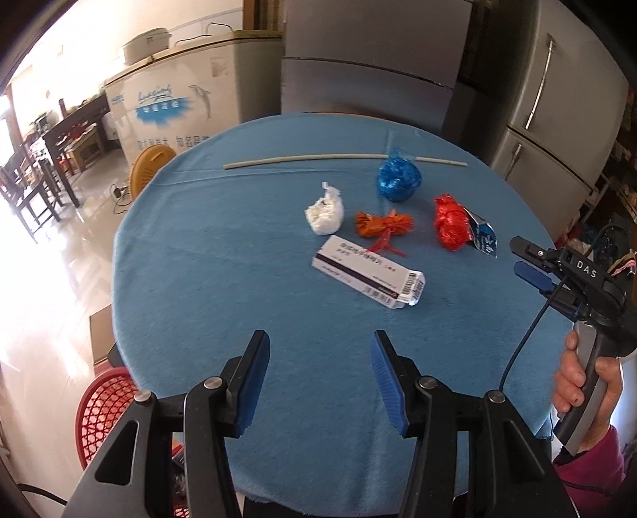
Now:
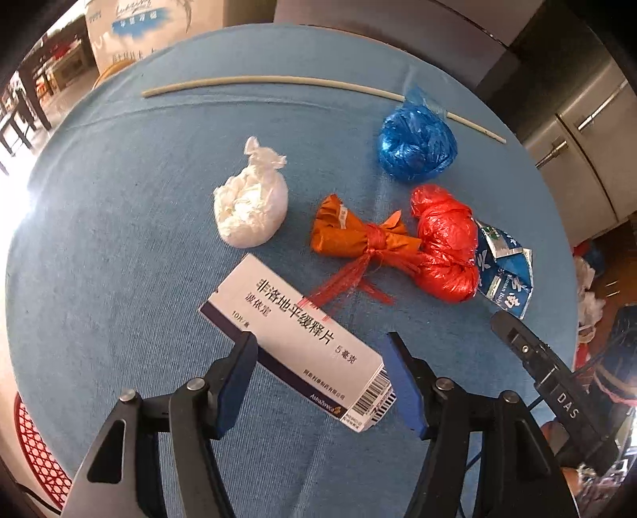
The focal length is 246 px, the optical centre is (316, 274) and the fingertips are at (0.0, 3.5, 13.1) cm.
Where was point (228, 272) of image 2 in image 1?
[322, 244]
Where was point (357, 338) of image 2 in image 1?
[393, 265]
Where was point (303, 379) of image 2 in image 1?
[373, 280]
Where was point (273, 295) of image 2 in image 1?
[349, 248]
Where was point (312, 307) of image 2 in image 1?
[369, 252]
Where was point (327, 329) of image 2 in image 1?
[378, 258]
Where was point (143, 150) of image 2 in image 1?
[241, 197]
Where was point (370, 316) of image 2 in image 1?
[397, 260]
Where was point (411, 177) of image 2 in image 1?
[399, 196]
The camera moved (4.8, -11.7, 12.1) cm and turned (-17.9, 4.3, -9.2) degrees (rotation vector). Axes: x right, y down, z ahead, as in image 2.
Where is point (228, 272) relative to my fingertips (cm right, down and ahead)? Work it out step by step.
Same point in image 1: (322, 244)
Lens distortion: small
Without the rotation = (322, 244) rotated by (17.9, -4.3, 9.2) degrees = (315, 160)
Parallax in y = 160 - 272 = -112 px
Pixels from centre = 160 - 274 = -114 px
Depth = (focal length · move down - pixels from centre · move ahead) / parallax = (246 · (-11.7) - (-114) · 12.1) / (-112) = (-2878.2 - (-1379.4)) / (-112) = -1498.8 / (-112) = 13.4 cm
Right of the camera ≈ -5.0 cm
Down from the camera ≈ -0.1 cm
From the fingertips = (right, down, depth) - fingertips = (-5.0, -0.1, 13.4) - (0.0, 3.5, 13.1) = (-5.0, -3.6, 0.3) cm
Between the fingers? no
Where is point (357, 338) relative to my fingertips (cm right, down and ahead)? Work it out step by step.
Same point in image 1: (393, 265)
Lens distortion: small
Without the rotation = (393, 265) rotated by (17.9, -4.3, 9.2) degrees = (383, 198)
Parallax in y = 198 - 338 = -140 px
Pixels from centre = 198 - 274 = -76 px
Depth = (focal length · move down - pixels from centre · move ahead) / parallax = (246 · (-11.7) - (-76) · 12.1) / (-140) = (-2878.2 - (-919.6)) / (-140) = -1958.6 / (-140) = 14.0 cm
Right of the camera ≈ 2.4 cm
Down from the camera ≈ 3.8 cm
From the fingertips = (right, down, depth) - fingertips = (2.4, 3.8, 14.0) - (0.0, 3.5, 13.1) = (2.4, 0.3, 0.9) cm
Between the fingers? maybe
